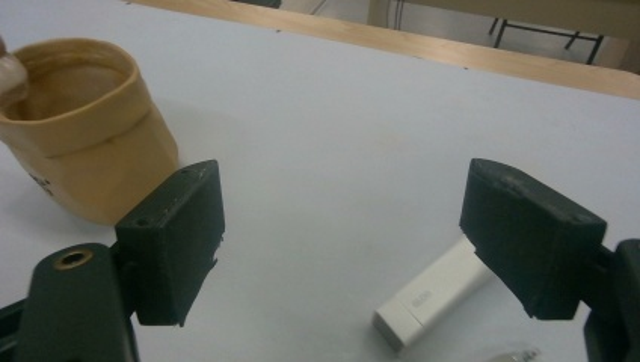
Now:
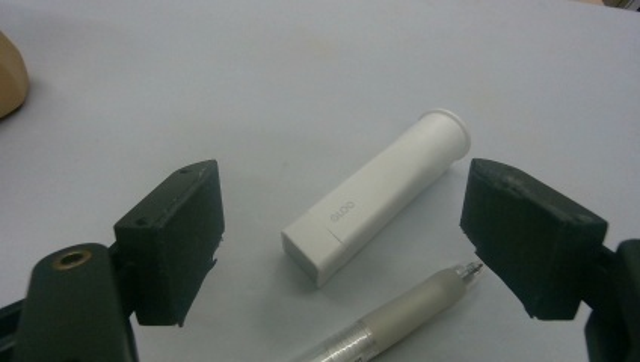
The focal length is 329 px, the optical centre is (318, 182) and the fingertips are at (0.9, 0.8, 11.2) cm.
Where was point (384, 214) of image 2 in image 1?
[454, 303]
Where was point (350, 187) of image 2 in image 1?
[427, 278]
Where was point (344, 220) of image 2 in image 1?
[424, 306]
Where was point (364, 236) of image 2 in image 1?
[438, 319]
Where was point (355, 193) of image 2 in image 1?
[431, 284]
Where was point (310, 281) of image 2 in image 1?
[392, 350]
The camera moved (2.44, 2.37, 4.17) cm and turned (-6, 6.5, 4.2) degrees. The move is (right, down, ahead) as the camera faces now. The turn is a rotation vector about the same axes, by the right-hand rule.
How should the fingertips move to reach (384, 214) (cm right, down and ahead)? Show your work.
In image 1: (454, 303)
Lens distortion: small
Corrected for the turn = (454, 303) rotated by (6, -6.5, -4.2) degrees = (415, 253)
Shift in y = 253 - 214 = 39 px
Pixels from centre = 253 - 182 = 71 px
Depth = (focal length * move down - pixels from centre * move ahead) / shift = (329 * 2.37 - 71 * 4.17) / 39 = (779.73 - 296.07) / 39 = 483.66 / 39 = 12.4 cm
Right of the camera = (x - centre x) * depth / focal length = (384 - 318) * 12.4 / 329 = 2.5 cm
Down from the camera = (y - centre y) * depth / focal length = (214 - 182) * 12.4 / 329 = 1.2 cm
From the fingertips = (right, down, depth) - fingertips = (2.5, 1.2, 12.4) - (0.9, 0.8, 11.2) = (1.6, 0.4, 1.2) cm
Between the fingers? maybe
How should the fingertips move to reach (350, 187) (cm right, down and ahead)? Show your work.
In image 1: (427, 278)
Lens distortion: small
Corrected for the turn = (427, 278) rotated by (6, -6.5, -4.2) degrees = (390, 233)
Shift in y = 233 - 187 = 46 px
Pixels from centre = 233 - 182 = 51 px
Depth = (focal length * move down - pixels from centre * move ahead) / shift = (329 * 2.37 - 51 * 4.17) / 46 = (779.73 - 212.67) / 46 = 567.06 / 46 = 12.3 cm
Right of the camera = (x - centre x) * depth / focal length = (350 - 318) * 12.3 / 329 = 1.2 cm
Down from the camera = (y - centre y) * depth / focal length = (187 - 182) * 12.3 / 329 = 0.2 cm
From the fingertips = (right, down, depth) - fingertips = (1.2, 0.2, 12.3) - (0.9, 0.8, 11.2) = (0.3, -0.6, 1.1) cm
Between the fingers? maybe
